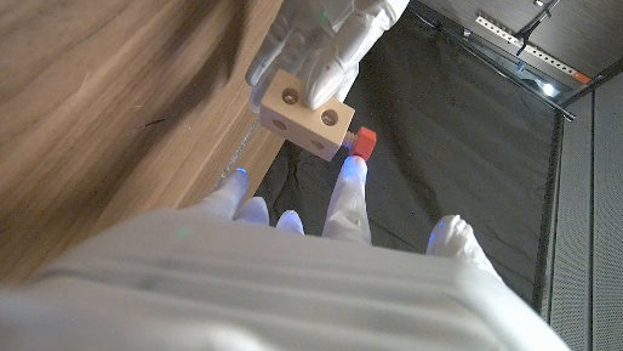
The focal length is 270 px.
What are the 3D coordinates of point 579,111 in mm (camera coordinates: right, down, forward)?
(1819, -400, 1819)

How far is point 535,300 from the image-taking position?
718 millimetres

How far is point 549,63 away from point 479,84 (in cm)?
148.6

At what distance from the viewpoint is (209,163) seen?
33.8 cm

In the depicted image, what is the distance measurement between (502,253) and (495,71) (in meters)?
0.632

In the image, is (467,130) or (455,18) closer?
(467,130)

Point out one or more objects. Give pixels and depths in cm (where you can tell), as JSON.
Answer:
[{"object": "wooden block", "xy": [304, 118], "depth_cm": 20.5}, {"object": "red-headed screw", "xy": [364, 141]}]

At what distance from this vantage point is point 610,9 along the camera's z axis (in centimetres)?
154.5

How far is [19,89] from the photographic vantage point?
12.1 cm

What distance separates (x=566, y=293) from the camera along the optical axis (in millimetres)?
1318

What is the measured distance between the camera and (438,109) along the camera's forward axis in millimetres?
882

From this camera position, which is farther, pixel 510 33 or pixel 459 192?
pixel 510 33

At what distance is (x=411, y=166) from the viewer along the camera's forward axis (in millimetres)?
788

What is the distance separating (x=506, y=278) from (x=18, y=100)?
3.089ft

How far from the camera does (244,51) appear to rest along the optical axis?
0.977 ft

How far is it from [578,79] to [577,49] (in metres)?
0.221

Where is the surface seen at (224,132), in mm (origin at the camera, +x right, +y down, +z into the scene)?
(-109, -49, 342)
